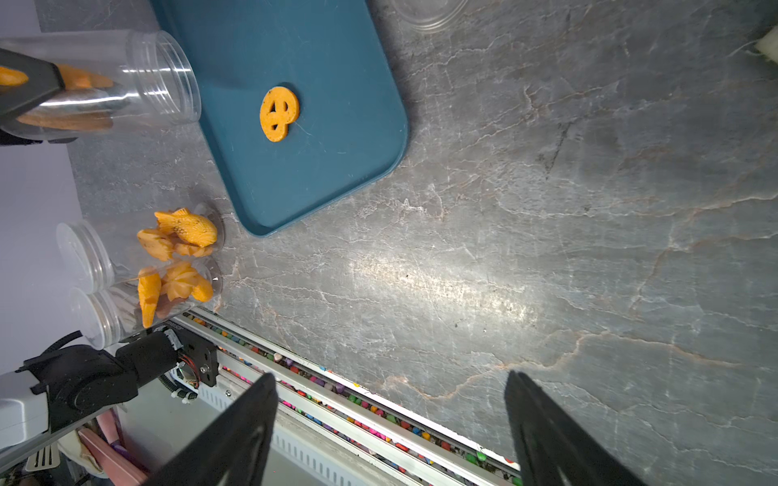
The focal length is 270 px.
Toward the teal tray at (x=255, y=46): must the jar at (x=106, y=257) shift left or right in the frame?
Right
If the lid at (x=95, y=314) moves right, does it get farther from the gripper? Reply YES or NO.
NO
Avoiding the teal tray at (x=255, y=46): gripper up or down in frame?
Down
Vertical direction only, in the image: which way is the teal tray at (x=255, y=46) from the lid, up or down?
Up
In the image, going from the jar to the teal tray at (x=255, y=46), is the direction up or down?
Up
